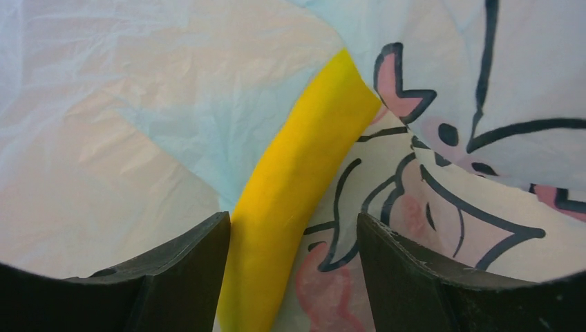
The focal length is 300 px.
Input: What's the camera depth reading for pixel (68, 259)?
Output: 205 mm
Input: how much deeper in the frame is pixel (61, 109) than pixel (501, 220)
Output: 110 mm
Input: Say the depth of pixel (269, 173).
Output: 148 mm
Input: How much farther than pixel (468, 210) is pixel (256, 64) from the camera?
Output: 73 mm
Input: how far between pixel (501, 220) and pixel (256, 64)
Output: 192 mm
